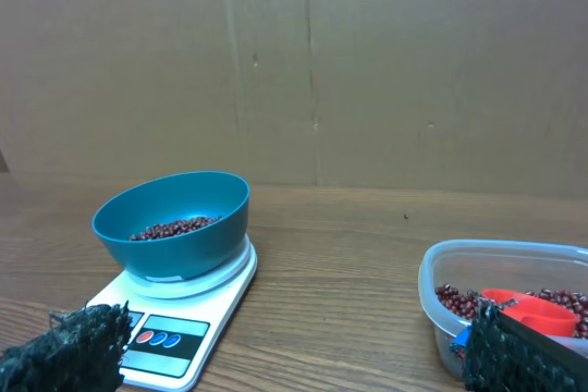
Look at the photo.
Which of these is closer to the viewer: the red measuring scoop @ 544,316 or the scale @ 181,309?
The red measuring scoop.
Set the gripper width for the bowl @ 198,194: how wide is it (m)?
Approx. 0.138m.
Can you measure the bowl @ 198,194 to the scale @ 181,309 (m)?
Approx. 0.165m.
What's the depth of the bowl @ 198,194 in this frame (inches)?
Approx. 18.2in.
